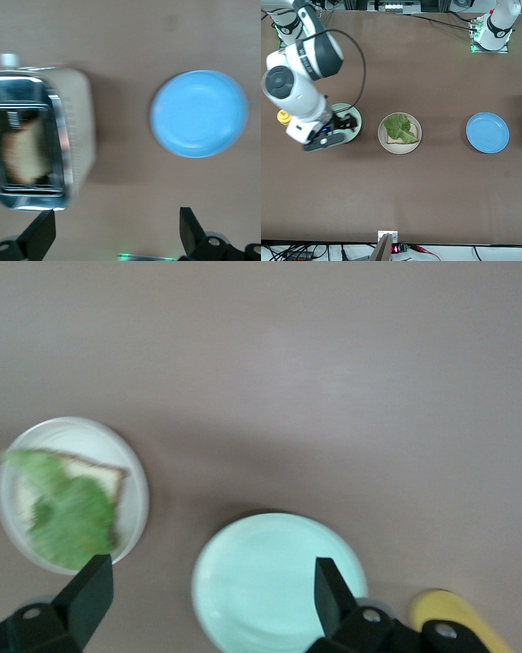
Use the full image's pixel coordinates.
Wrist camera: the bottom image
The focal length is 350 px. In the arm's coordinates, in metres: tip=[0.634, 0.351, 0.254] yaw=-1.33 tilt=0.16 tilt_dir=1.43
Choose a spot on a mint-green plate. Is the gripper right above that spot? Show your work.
Mint-green plate: pixel (277, 581)
Going straight down, the gripper lands at: (259, 476)
Error right in the picture ≈ 0.021 m
Error up in the picture ≈ -0.129 m
Picture right, in the arm's axes = (cos(yaw), sin(yaw)) = (cos(-1.33), sin(-1.33)) = (0.238, -0.971)
Picture up, in the arm's axes = (-sin(yaw), cos(yaw)) = (0.971, 0.238)
Move = error right × picture right + error up × picture up = 0.021 × (0.238, -0.971) + (-0.129) × (0.971, 0.238) = (-0.120, -0.051) m
Target = tip + move = (0.634, 0.351) + (-0.120, -0.051) = (0.514, 0.300) m
Distance to move = √((-0.120)² + (-0.051)²) = 0.130 m
Lined up (within 0.02 m)? 0.130 ≥ 0.02, so no
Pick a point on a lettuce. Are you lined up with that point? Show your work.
Lettuce: pixel (64, 512)
Going straight down, the gripper lands at: (259, 476)
Error right in the picture ≈ -0.236 m
Error up in the picture ≈ -0.040 m
Picture right, in the arm's axes = (cos(yaw), sin(yaw)) = (cos(-1.33), sin(-1.33)) = (0.238, -0.971)
Picture up, in the arm's axes = (-sin(yaw), cos(yaw)) = (0.971, 0.238)
Move = error right × picture right + error up × picture up = -0.236 × (0.238, -0.971) + (-0.040) × (0.971, 0.238) = (-0.095, 0.220) m
Target = tip + move = (0.634, 0.351) + (-0.095, 0.220) = (0.539, 0.571) m
Distance to move = √((-0.095)² + 0.220²) = 0.240 m
Lined up (within 0.02 m)? 0.240 ≥ 0.02, so no
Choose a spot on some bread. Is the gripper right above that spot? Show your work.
Bread: pixel (114, 479)
Going straight down, the gripper lands at: (259, 476)
Error right in the picture ≈ -0.178 m
Error up in the picture ≈ -0.001 m
Picture right, in the arm's axes = (cos(yaw), sin(yaw)) = (cos(-1.33), sin(-1.33)) = (0.238, -0.971)
Picture up, in the arm's axes = (-sin(yaw), cos(yaw)) = (0.971, 0.238)
Move = error right × picture right + error up × picture up = -0.178 × (0.238, -0.971) + (-0.001) × (0.971, 0.238) = (-0.043, 0.173) m
Target = tip + move = (0.634, 0.351) + (-0.043, 0.173) = (0.591, 0.524) m
Distance to move = √((-0.043)² + 0.173²) = 0.178 m
Lined up (within 0.02 m)? 0.178 ≥ 0.02, so no
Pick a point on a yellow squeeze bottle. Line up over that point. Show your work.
Yellow squeeze bottle: pixel (450, 613)
Going straight down, the gripper lands at: (259, 476)
Error right in the picture ≈ 0.206 m
Error up in the picture ≈ -0.140 m
Picture right, in the arm's axes = (cos(yaw), sin(yaw)) = (cos(-1.33), sin(-1.33)) = (0.238, -0.971)
Picture up, in the arm's axes = (-sin(yaw), cos(yaw)) = (0.971, 0.238)
Move = error right × picture right + error up × picture up = 0.206 × (0.238, -0.971) + (-0.140) × (0.971, 0.238) = (-0.087, -0.233) m
Target = tip + move = (0.634, 0.351) + (-0.087, -0.233) = (0.547, 0.118) m
Distance to move = √((-0.087)² + (-0.233)²) = 0.249 m
Already lined up (within 0.02 m)? 0.249 ≥ 0.02, so no
